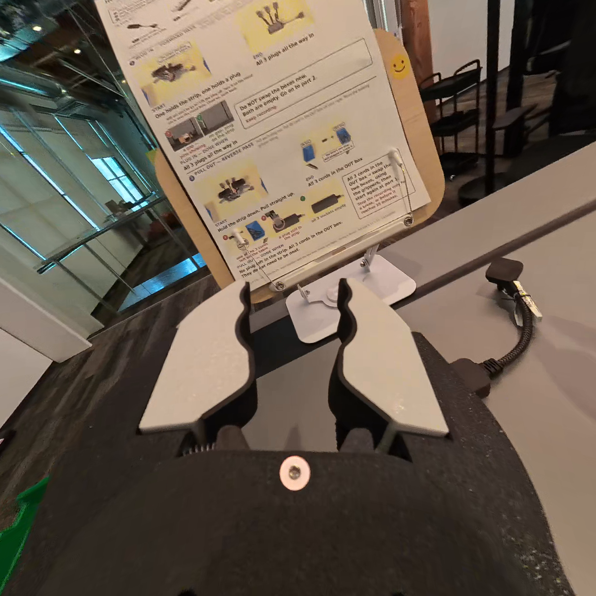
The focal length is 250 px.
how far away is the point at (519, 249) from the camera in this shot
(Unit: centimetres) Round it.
40 cm.
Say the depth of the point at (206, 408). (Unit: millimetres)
65 mm.
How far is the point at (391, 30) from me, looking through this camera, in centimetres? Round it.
344 cm.
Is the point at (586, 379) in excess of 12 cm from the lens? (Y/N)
Y.
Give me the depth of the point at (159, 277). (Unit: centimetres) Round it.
342 cm.
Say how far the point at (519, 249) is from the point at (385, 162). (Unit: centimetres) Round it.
27 cm.
